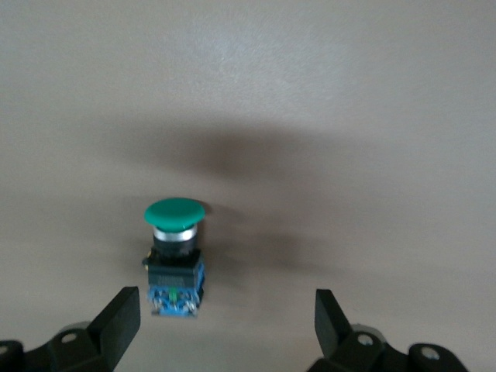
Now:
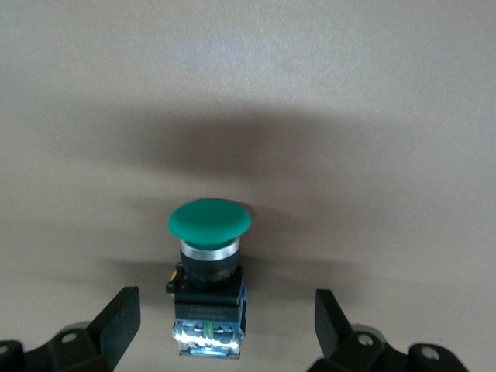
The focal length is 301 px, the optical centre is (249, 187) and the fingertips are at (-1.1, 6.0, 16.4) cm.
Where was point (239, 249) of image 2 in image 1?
[196, 234]
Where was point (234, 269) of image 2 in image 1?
[192, 248]
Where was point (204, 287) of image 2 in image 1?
[169, 261]
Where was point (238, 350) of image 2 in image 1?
[195, 312]
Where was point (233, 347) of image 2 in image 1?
[191, 309]
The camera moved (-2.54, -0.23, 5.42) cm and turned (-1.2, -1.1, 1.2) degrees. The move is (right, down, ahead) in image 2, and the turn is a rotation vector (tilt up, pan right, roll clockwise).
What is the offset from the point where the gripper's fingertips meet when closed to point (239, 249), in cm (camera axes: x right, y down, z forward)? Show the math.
Same point in image 1: (196, 234)
Lens distortion: small
Corrected for the turn = (196, 234) rotated by (1.2, 1.1, -1.2) degrees = (203, 228)
Shift in x = 203 − 239 = -36 px
Pixels from centre = 203 − 249 = -46 px
Depth = (focal length × move right − pixels from centre × move ahead) ÷ shift = (301 × (-2.54) − (-46) × 5.42) ÷ (-36) = (-764.54 − (-249.32)) ÷ (-36) = -515.22 ÷ (-36) = 14.3 cm
Right of the camera = (x − centre x) × depth ÷ focal length = (239 − 249) × 14.3 ÷ 301 = -0.5 cm
Down from the camera = (y − centre y) × depth ÷ focal length = (249 − 187) × 14.3 ÷ 301 = 2.9 cm
Offset = (right, down, depth) − fingertips = (-0.5, 2.9, 14.3) − (-1.1, 6.0, 16.4) = (0.6, -3.1, -2.1) cm
Between the fingers? no
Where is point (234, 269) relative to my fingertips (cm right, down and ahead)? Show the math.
Same point in image 1: (192, 248)
Lens distortion: small
Corrected for the turn = (192, 248) rotated by (1.2, 1.1, -1.2) degrees = (199, 242)
Shift in x = 199 − 234 = -35 px
Pixels from centre = 199 − 249 = -50 px
Depth = (focal length × move right − pixels from centre × move ahead) ÷ shift = (301 × (-2.54) − (-50) × 5.42) ÷ (-35) = (-764.54 − (-271)) ÷ (-35) = -493.54 ÷ (-35) = 14.1 cm
Right of the camera = (x − centre x) × depth ÷ focal length = (234 − 249) × 14.1 ÷ 301 = -0.7 cm
Down from the camera = (y − centre y) × depth ÷ focal length = (269 − 187) × 14.1 ÷ 301 = 3.8 cm
Offset = (right, down, depth) − fingertips = (-0.7, 3.8, 14.1) − (-1.1, 6.0, 16.4) = (0.4, -2.2, -2.3) cm
Between the fingers? no
